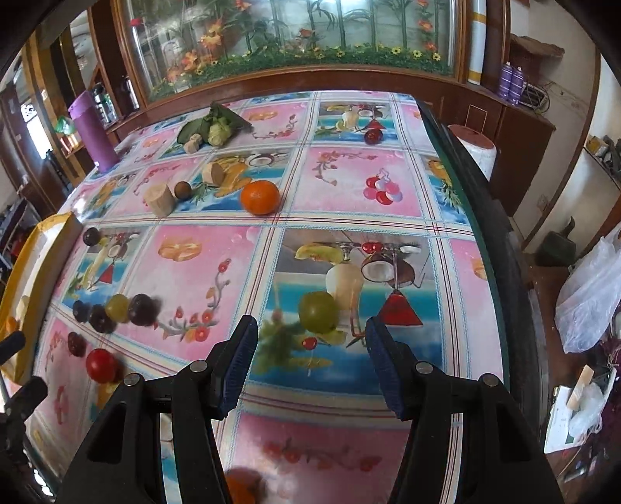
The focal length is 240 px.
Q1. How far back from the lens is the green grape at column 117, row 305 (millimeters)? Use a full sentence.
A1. From the lens, the green grape at column 117, row 305 is about 151 millimeters away.

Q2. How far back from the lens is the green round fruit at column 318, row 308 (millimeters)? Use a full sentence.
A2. From the lens, the green round fruit at column 318, row 308 is about 138 millimeters away.

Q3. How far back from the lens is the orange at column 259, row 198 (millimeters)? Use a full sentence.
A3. From the lens, the orange at column 259, row 198 is about 197 millimeters away.

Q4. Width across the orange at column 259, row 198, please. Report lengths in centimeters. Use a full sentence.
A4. From the image, the width of the orange at column 259, row 198 is estimated at 3.6 centimeters.

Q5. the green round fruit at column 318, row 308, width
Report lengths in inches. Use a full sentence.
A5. In reality, the green round fruit at column 318, row 308 is 1.0 inches wide.

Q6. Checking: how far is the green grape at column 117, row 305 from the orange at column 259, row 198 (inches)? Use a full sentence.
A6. Going straight from the green grape at column 117, row 305 to the orange at column 259, row 198 covers 6.2 inches.

